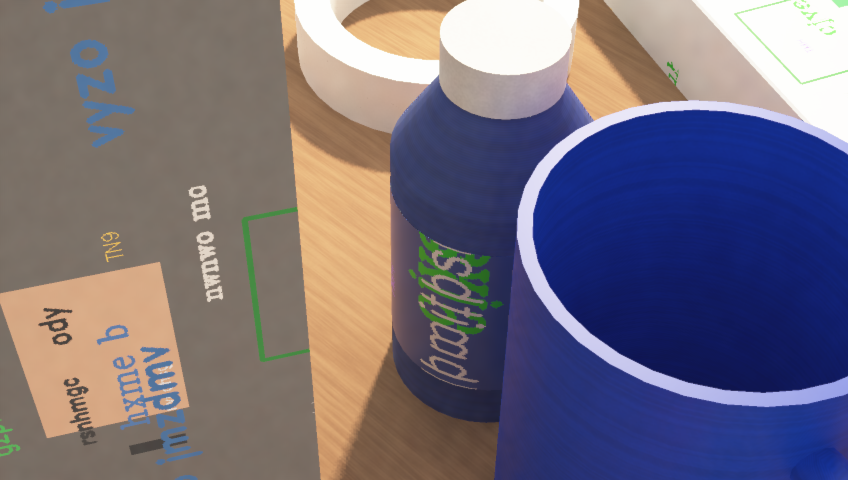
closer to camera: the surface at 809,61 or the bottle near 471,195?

the bottle near 471,195

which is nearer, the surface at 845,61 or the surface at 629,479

the surface at 629,479

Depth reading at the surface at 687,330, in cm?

33.0 cm

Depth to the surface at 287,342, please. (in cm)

19.9 cm

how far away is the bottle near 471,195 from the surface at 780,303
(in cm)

7.8 cm

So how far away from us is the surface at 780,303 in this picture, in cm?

30.8 cm

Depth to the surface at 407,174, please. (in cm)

31.1 cm

